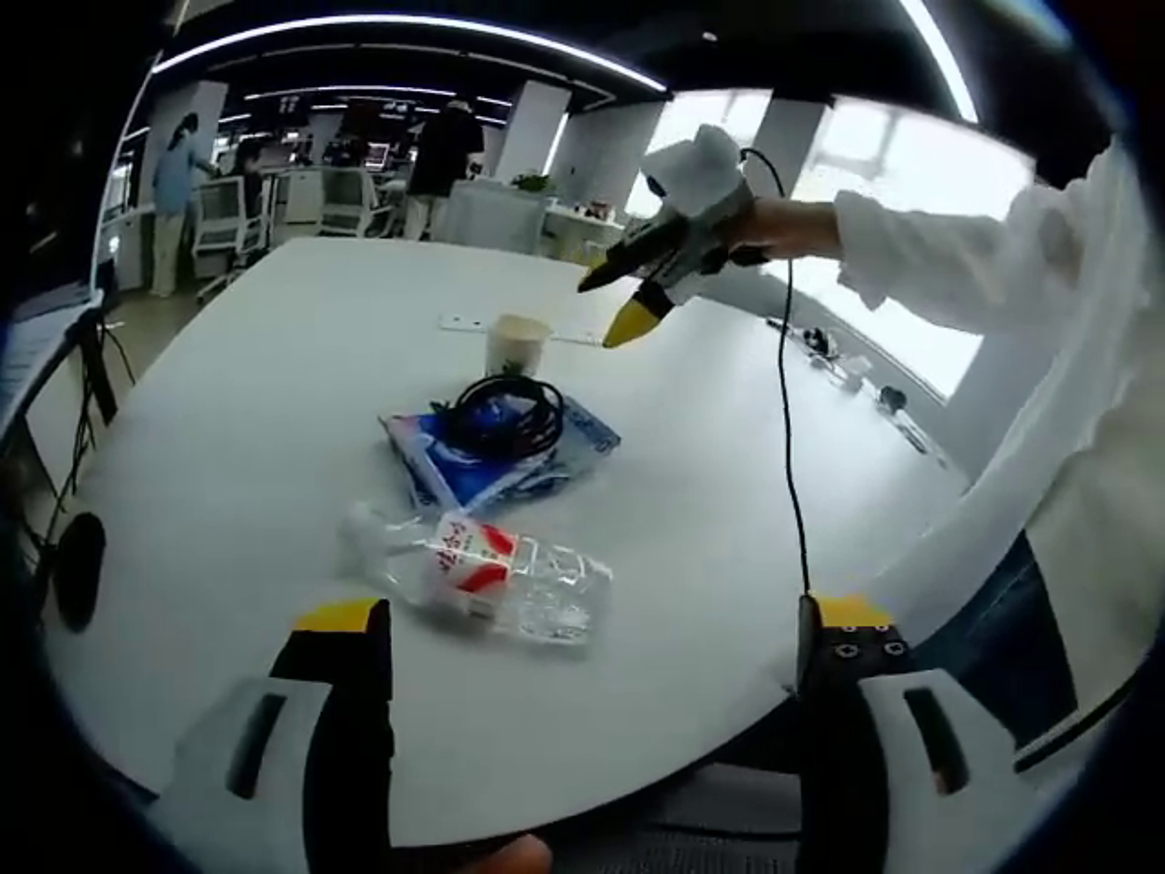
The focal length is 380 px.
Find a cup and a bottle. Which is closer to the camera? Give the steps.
Cup: at (516, 337), depth ≈ 38.4 cm
Bottle: at (543, 592), depth ≈ 20.3 cm
Depths: 20.3 < 38.4
Closer: bottle
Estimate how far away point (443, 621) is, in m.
0.21
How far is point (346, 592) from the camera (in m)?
0.20
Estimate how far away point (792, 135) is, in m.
2.06
